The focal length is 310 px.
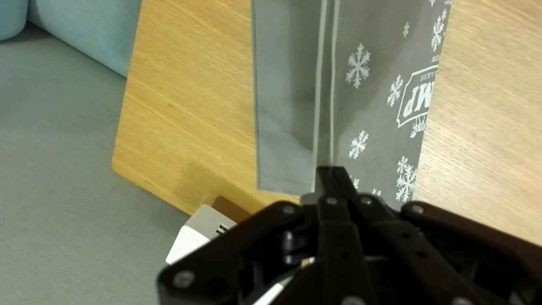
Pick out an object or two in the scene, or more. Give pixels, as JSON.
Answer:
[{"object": "folder", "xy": [279, 126]}]

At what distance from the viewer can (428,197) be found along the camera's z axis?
33.8 cm

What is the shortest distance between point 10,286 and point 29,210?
0.116m

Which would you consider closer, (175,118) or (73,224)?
(175,118)

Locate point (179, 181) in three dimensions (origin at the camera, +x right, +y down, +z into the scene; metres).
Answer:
(-0.134, 0.040, 0.444)

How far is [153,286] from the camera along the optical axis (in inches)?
3.18

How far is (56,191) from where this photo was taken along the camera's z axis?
0.497m

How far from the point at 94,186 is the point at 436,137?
52.1 centimetres

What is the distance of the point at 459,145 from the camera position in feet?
1.005

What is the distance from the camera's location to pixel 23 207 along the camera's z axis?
460 millimetres

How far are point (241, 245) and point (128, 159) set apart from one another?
412mm

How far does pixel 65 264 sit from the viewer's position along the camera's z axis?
0.424m

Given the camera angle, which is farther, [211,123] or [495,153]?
[211,123]

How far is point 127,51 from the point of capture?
0.718 metres

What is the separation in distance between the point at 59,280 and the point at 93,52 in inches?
21.94

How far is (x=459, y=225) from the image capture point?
0.110 m

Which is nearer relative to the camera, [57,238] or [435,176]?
[435,176]

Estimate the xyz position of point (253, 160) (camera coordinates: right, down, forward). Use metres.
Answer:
(-0.026, 0.009, 0.387)
